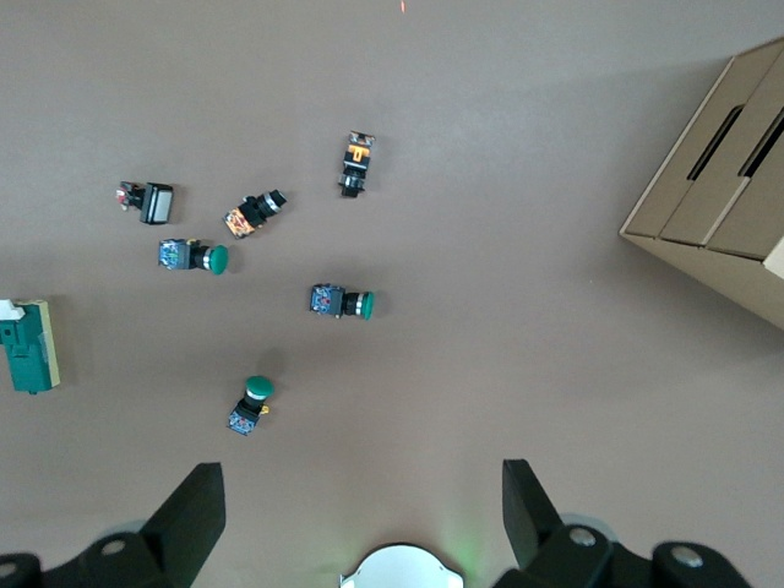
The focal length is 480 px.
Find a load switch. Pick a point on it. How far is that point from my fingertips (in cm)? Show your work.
Where the fingertips would meet: pixel (363, 468), depth ≈ 16.4 cm
Load switch: pixel (28, 347), depth ≈ 61.3 cm
Ahead = object depth − fingertip depth = 61.3 − 16.4 = 44.9 cm
Right of the fingertips ≈ -46.7 cm
Down from the fingertips ≈ 0.7 cm
Straight-line distance = √(ahead² + right² + down²) = √(44.9² + (-46.7)² + 0.7²) = 64.8 cm
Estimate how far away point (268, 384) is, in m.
0.65
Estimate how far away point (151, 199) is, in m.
0.57
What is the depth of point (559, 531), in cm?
10.7
